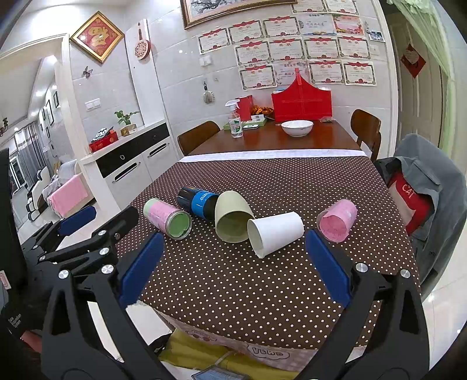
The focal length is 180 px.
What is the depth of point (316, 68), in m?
1.060
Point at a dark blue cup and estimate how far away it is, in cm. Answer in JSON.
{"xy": [198, 202], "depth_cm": 40.4}
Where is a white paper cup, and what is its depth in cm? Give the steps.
Pixel: (276, 232)
Opposite edges: (273, 215), (279, 249)
Size in the image = √((279 - 273)² + (249 - 215)²) = 35 px
Real size ≈ 6.0 cm
Distance from the camera = focal length × real size / size in the image = 180 × 6.0 / 35 = 30.9 cm
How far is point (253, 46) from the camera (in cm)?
111.6
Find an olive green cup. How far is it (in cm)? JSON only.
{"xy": [232, 218], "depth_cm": 37.9}
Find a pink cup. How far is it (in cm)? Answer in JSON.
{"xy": [337, 221], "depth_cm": 28.1}
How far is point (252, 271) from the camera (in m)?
0.285
